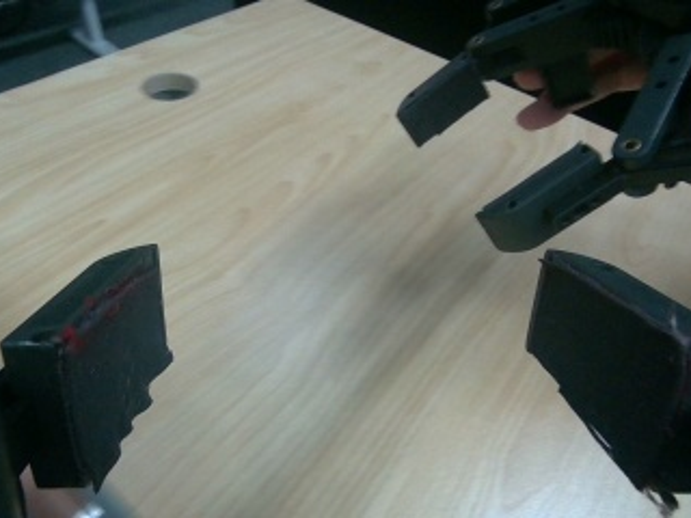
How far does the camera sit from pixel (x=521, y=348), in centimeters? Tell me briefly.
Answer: The z-distance from the camera to pixel (x=521, y=348) is 28.1 cm.
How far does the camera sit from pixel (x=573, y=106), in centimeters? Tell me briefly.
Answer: The z-distance from the camera to pixel (x=573, y=106) is 22.3 cm.
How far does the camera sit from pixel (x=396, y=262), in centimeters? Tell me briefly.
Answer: The z-distance from the camera to pixel (x=396, y=262) is 31.2 cm.
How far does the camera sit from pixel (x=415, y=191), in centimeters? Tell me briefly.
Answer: The z-distance from the camera to pixel (x=415, y=191) is 36.3 cm.
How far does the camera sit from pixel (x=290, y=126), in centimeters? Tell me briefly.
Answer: The z-distance from the camera to pixel (x=290, y=126) is 39.8 cm.
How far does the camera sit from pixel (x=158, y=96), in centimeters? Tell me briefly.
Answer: The z-distance from the camera to pixel (x=158, y=96) is 40.3 cm.
